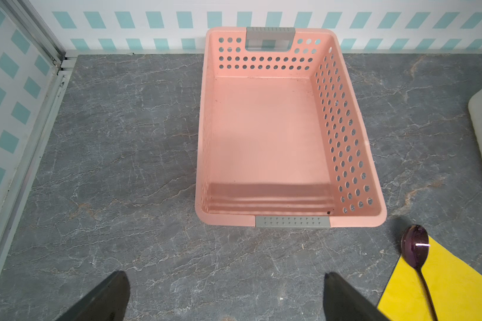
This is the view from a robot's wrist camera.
1. Is the pink basket near (345, 138) closer to the image's right edge than to its left edge?
Yes.
2. For the longest reach from an image edge to the pink basket near (345, 138), should the arm enter from the left or right edge?
Left.
